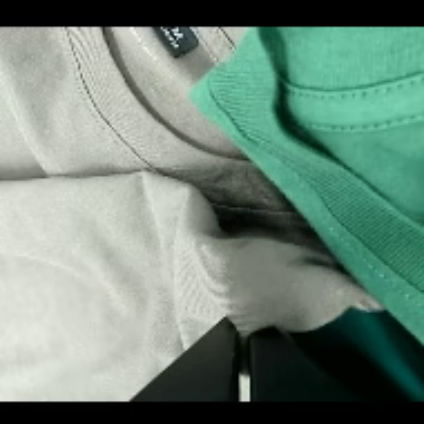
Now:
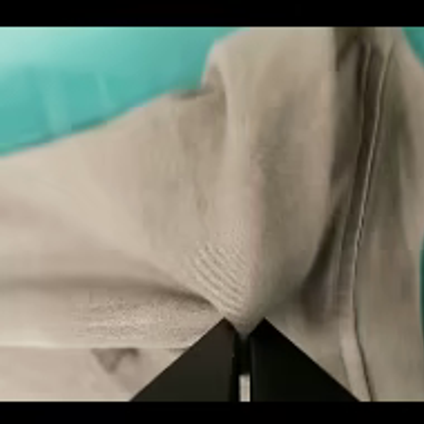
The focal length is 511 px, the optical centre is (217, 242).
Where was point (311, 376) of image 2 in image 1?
on the gripper
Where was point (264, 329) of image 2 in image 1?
on the gripper
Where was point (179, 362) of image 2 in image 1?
on the gripper
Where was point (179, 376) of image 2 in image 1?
on the gripper
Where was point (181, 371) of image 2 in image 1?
on the gripper
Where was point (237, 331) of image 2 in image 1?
on the gripper
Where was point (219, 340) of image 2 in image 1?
on the gripper
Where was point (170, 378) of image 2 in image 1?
on the gripper
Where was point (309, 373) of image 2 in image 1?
on the gripper
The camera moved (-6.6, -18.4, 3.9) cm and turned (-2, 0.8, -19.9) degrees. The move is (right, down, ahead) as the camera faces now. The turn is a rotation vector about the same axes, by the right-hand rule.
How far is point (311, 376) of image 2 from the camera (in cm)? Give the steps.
In image 1: it moves with the camera, so can't triangulate
Depth ≈ 11.6 cm
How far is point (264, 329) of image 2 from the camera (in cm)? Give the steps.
In image 1: it moves with the camera, so can't triangulate
Depth ≈ 14.5 cm
